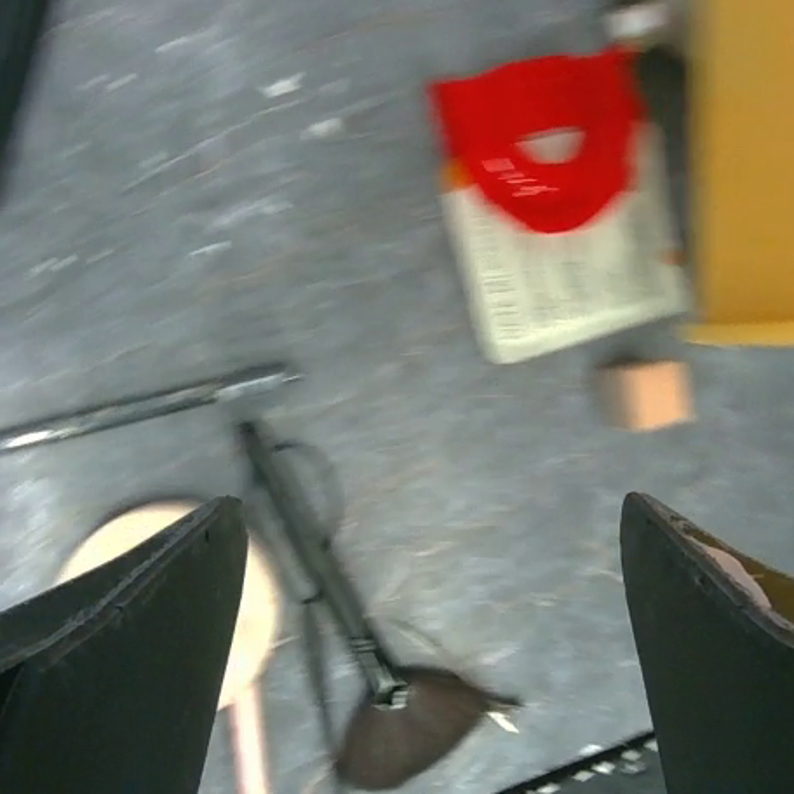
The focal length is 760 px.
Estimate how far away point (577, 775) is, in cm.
39.3
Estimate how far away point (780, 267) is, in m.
0.241
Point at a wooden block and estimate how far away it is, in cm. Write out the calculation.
Location: (646, 387)
Opposite edges: (643, 363), (649, 429)
Size in the image = √((649 - 643)² + (429 - 363)²) = 66 px
Physical size ≈ 3.1 cm
Distance = focal length · physical size / size in the image = 760 · 3.1 / 66 = 35.7 cm
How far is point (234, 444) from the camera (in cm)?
32.7
